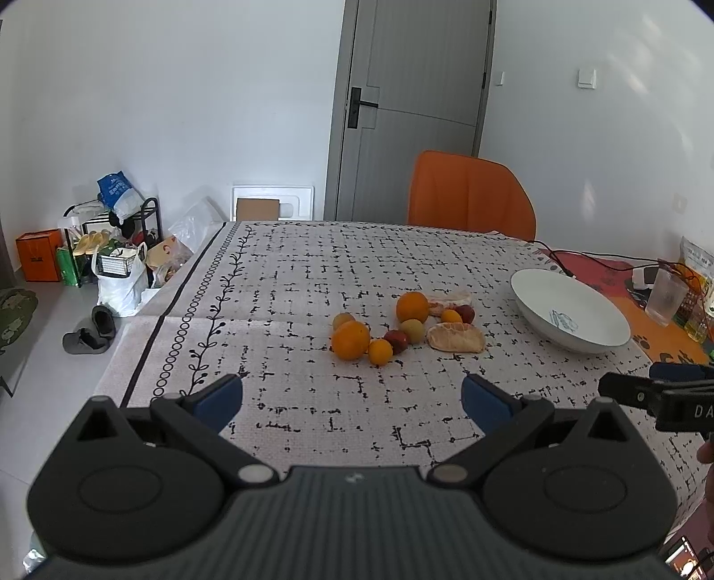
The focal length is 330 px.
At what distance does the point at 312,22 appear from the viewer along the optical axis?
4.189ft

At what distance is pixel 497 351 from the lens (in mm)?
349

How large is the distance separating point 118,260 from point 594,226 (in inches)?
82.55

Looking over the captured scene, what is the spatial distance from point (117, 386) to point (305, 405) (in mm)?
178

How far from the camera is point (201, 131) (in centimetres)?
150.1

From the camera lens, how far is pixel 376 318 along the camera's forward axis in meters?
0.386

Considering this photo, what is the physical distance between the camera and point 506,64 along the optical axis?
4.357 feet

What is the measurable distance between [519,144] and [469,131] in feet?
1.394

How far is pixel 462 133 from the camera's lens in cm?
169.6

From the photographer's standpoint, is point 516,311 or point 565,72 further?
point 565,72

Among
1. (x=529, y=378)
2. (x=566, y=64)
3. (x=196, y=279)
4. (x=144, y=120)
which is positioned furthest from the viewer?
(x=144, y=120)

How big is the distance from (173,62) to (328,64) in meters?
0.861

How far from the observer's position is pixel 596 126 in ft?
2.804

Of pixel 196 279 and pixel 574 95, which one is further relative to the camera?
pixel 574 95

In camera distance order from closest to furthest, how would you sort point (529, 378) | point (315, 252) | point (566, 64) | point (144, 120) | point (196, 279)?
point (529, 378) < point (196, 279) < point (315, 252) < point (566, 64) < point (144, 120)

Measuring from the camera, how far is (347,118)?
5.193 feet

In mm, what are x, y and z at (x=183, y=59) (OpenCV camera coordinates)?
(-915, -1283, 1261)

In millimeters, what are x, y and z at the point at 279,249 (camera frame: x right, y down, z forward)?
(-121, -79, 526)

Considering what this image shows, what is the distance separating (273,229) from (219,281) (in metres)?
0.209

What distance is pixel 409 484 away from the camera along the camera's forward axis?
0.183 ft

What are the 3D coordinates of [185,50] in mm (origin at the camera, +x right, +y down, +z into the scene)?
(-905, -1331, 1232)

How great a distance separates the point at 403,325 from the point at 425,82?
1.720 m

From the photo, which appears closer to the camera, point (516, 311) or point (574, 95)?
point (516, 311)
